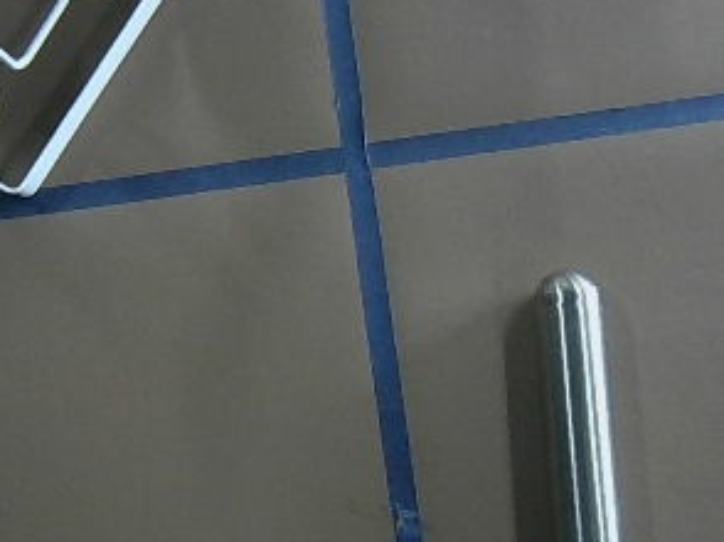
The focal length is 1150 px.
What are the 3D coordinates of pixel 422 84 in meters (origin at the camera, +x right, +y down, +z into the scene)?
(0.022, -0.069, 0.422)

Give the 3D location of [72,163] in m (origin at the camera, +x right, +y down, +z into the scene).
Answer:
(-0.106, -0.039, 0.424)

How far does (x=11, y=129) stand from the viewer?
42.4 centimetres

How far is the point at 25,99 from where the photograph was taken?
1.392 ft

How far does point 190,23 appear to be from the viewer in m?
0.425

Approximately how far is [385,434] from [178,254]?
0.100 m

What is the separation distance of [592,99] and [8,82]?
0.215 meters

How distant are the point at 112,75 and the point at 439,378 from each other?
0.164 meters

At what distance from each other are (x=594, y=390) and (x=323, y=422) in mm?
98

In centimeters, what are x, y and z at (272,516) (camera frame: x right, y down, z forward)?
(-3.2, 8.9, 41.6)

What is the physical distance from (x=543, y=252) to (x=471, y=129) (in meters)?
0.052

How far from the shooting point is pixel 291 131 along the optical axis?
0.422m

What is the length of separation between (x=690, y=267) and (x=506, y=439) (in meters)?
0.092

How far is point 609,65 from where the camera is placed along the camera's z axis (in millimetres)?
420

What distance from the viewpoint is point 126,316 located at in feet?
1.381

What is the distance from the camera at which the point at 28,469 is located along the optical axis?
41.9cm

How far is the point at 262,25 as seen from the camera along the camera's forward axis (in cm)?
42.5

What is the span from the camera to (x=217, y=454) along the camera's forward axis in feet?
1.369
